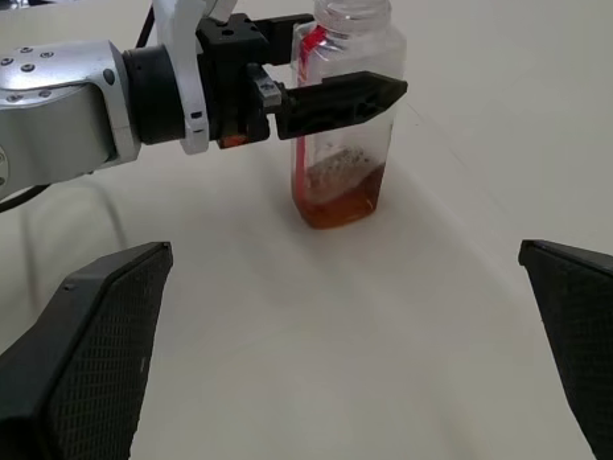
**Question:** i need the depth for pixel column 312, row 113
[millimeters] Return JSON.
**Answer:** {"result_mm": 267}

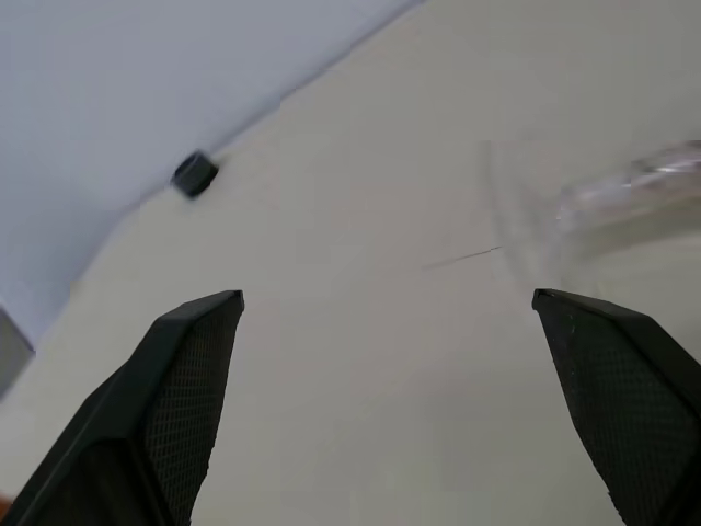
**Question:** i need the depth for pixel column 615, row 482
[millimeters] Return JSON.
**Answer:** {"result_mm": 73}

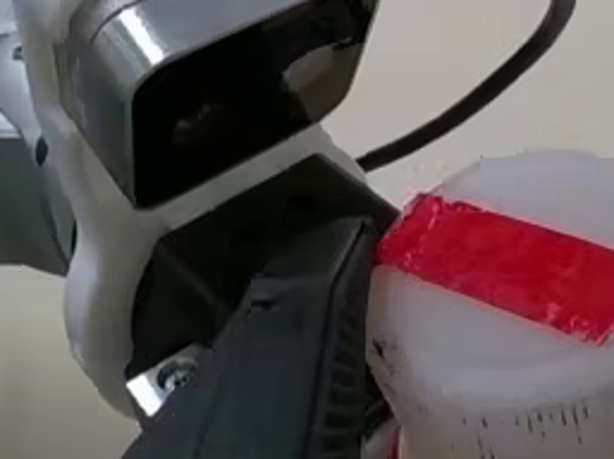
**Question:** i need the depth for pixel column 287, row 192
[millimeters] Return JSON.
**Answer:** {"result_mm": 178}

